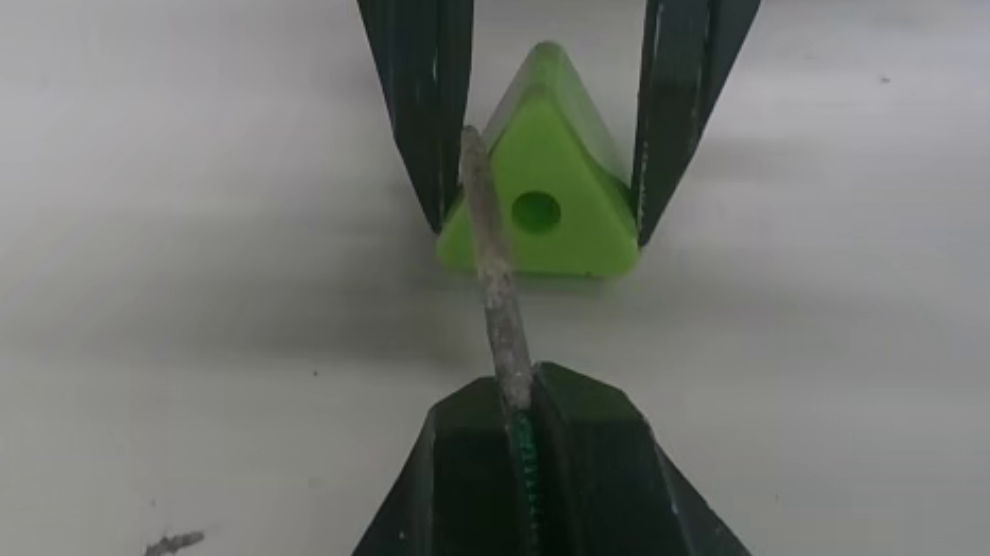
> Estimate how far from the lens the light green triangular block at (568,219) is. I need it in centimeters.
Approx. 12.9cm.
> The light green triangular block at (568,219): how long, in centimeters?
Approx. 3.7cm.
